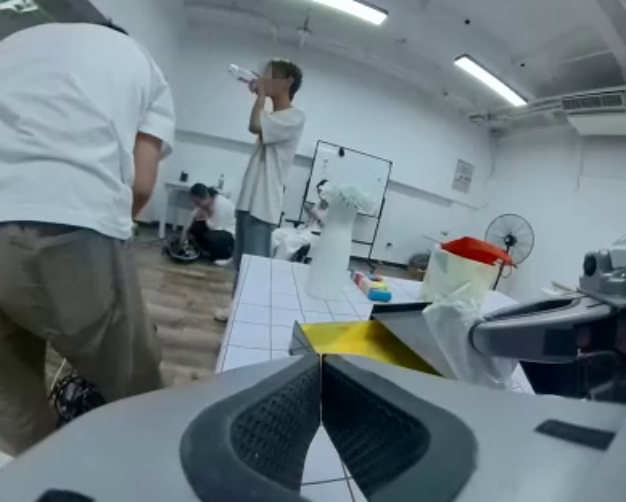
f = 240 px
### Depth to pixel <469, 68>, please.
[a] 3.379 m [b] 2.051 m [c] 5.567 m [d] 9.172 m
b

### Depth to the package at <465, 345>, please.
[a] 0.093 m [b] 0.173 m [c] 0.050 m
b

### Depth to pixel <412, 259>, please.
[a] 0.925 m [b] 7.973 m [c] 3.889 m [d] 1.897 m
c

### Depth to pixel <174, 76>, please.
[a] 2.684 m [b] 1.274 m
a

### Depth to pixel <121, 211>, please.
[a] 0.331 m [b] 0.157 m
a

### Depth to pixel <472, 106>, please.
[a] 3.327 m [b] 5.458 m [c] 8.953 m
a

